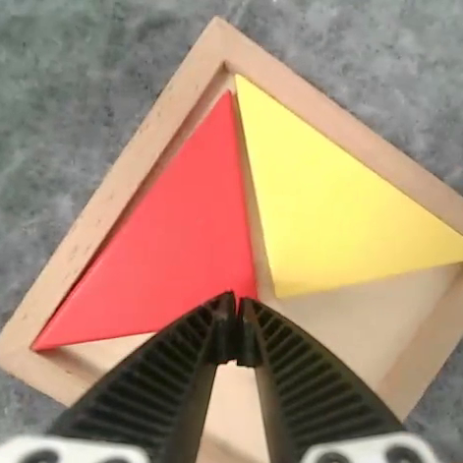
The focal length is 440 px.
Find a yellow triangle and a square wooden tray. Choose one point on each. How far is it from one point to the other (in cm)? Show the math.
Yellow triangle: pixel (325, 210), depth ≈ 13.6 cm
Square wooden tray: pixel (93, 220), depth ≈ 13.2 cm
Difference in the image plane ≈ 6.9 cm
Depth difference = 13.6 - 13.2 = 0.4 cm
Straight-line distance = √(difference in the image plane² + depth difference²) = √(6.9² + 0.4²) = 6.9 cm
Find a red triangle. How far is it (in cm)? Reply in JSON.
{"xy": [177, 247], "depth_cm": 13.2}
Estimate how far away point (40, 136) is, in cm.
13.6
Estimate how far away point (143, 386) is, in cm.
9.0
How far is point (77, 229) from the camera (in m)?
0.131
